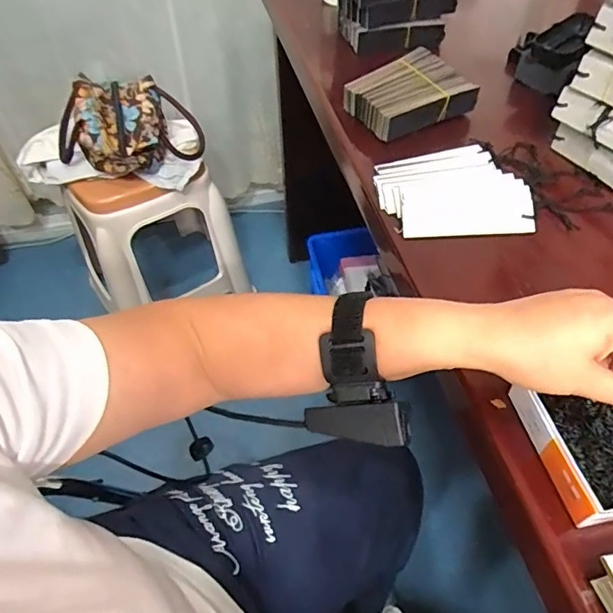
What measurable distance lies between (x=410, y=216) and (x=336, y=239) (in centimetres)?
74.0

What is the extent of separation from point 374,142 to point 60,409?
1.545 feet

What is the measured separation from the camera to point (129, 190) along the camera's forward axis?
3.179 feet

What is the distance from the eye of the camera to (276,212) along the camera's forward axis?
62.00 inches

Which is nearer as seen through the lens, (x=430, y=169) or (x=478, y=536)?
(x=430, y=169)

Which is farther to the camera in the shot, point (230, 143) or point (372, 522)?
point (230, 143)

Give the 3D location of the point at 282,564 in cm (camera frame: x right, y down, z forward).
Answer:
(-2.4, 25.6, 48.6)

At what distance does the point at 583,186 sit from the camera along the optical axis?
0.511 meters

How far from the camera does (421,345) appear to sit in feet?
0.977

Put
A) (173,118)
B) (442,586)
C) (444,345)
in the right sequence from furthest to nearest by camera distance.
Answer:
(173,118) → (442,586) → (444,345)

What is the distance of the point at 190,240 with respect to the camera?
4.860 feet

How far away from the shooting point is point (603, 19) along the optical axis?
44.0cm

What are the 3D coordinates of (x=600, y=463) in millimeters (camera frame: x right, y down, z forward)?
(192, 103, 320)

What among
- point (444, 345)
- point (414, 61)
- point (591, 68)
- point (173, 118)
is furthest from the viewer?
point (173, 118)

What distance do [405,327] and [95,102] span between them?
2.746ft

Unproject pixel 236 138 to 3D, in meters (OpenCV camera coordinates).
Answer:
(-0.186, -0.447, 1.299)

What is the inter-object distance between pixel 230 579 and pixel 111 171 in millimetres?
750

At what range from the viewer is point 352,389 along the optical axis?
12.98 inches

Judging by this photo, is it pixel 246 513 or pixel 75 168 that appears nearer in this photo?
pixel 246 513

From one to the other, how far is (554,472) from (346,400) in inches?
5.46

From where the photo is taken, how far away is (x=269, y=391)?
348mm

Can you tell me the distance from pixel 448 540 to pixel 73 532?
0.882 meters

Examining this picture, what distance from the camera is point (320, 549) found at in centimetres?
49.9
